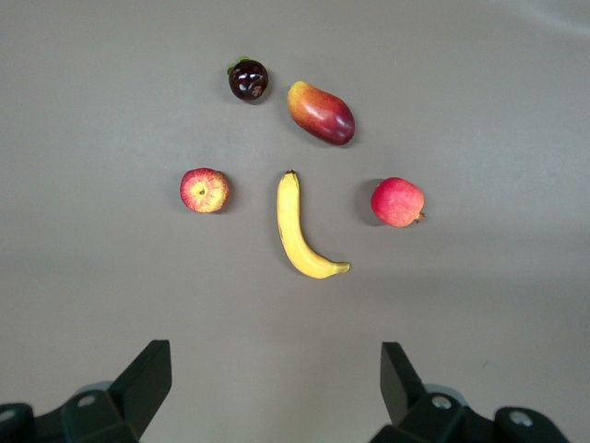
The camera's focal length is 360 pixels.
Shove the apple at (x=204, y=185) toward the banana: does it go right or left in this picture? Format: JSON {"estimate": "right"}
Someone behind the camera is looking at the banana. Which way should they turn their head to see the apple, left or right? Format: JSON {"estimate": "left"}
In image coordinates where y increases downward, which object has the smaller y value: the banana or the apple? Format: JSON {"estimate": "the apple"}
If paint floods the photo upward from the bottom, does the apple stay clear of it longer than the banana? Format: JSON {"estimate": "yes"}
